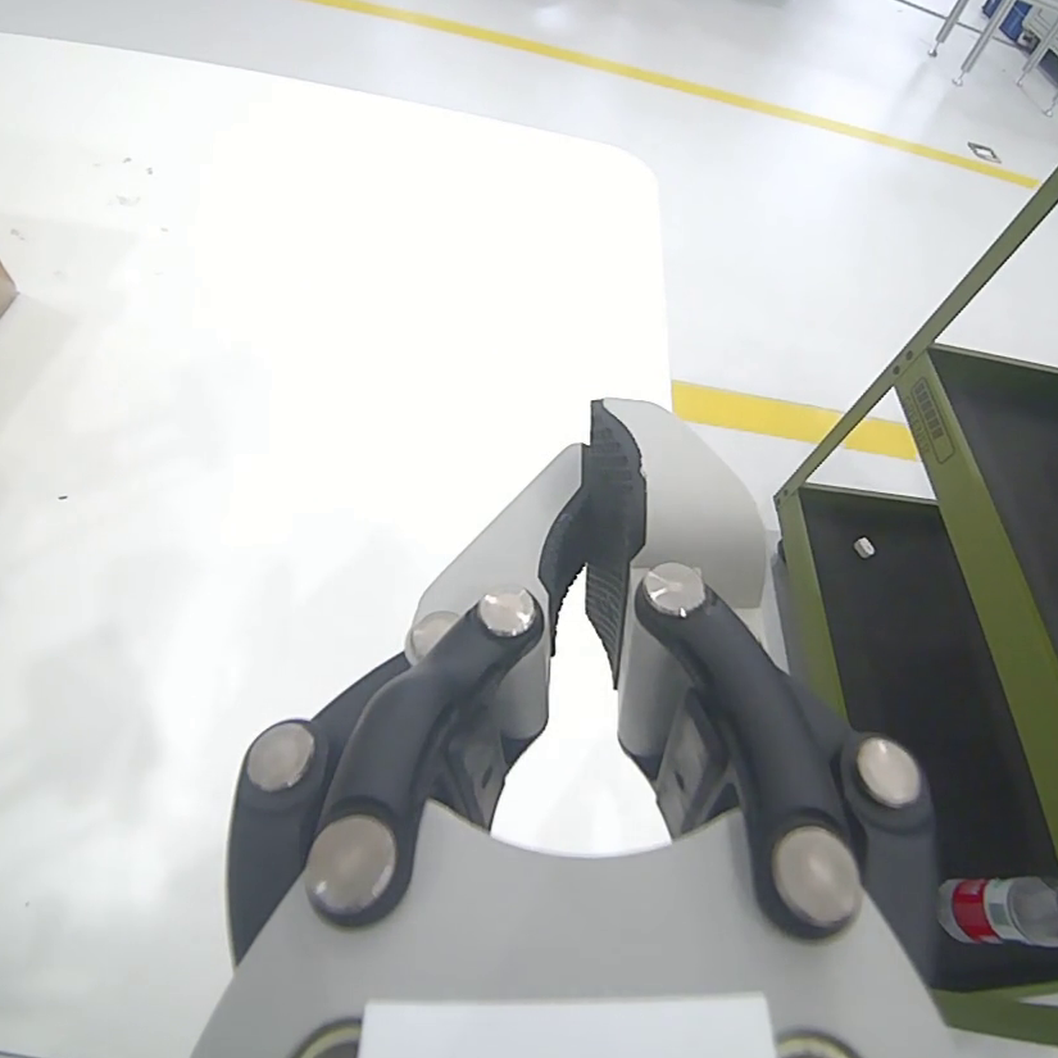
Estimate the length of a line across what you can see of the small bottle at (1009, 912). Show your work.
Physical span ≈ 6.5 cm
Edge pixels: (1009, 879), (1009, 944)
Apparent span = 944 − 879 = 65 px
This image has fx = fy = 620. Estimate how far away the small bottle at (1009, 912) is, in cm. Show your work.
Distance = focal length × physical span ÷ apparent span = 620 × 6.5 ÷ 65 = 62.0 cm
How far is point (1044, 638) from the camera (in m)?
0.52
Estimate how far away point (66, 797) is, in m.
0.22
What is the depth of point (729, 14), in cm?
257.2
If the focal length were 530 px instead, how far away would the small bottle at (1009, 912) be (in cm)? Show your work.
Distance = focal length × physical span ÷ apparent span = 530 × 6.5 ÷ 65 = 53.0 cm
